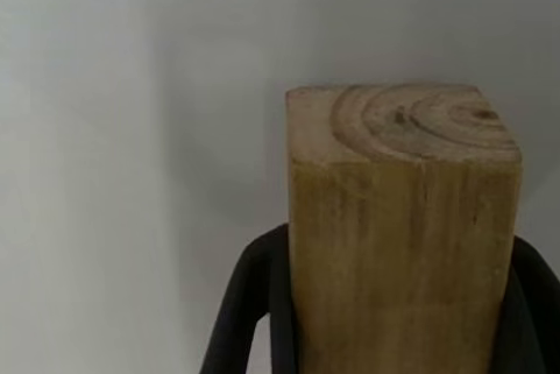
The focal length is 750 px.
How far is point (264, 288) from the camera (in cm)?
11.3
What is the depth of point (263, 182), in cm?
12.4
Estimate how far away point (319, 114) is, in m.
0.10
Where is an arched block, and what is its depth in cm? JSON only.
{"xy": [398, 309], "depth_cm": 10.0}
